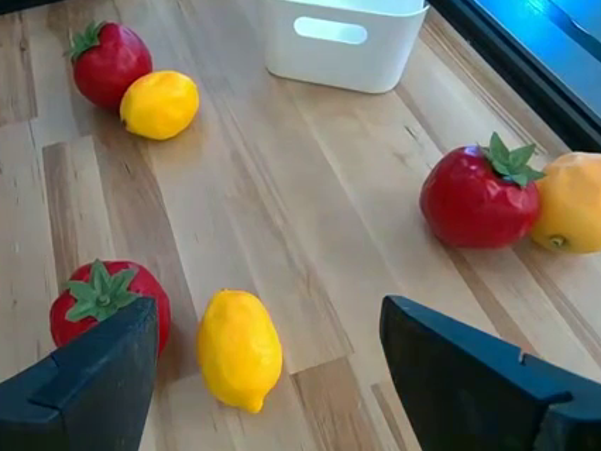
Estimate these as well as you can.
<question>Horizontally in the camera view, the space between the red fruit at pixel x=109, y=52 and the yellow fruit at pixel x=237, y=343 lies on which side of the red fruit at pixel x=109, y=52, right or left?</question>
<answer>right</answer>
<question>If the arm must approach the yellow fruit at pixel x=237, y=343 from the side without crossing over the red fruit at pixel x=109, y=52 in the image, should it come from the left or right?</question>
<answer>right</answer>
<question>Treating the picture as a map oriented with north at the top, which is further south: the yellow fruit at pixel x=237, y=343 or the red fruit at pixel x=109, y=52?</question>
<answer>the yellow fruit</answer>
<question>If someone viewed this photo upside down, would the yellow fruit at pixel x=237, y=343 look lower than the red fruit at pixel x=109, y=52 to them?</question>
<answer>no</answer>
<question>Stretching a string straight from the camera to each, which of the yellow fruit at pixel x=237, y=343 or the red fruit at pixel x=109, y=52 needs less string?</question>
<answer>the yellow fruit</answer>
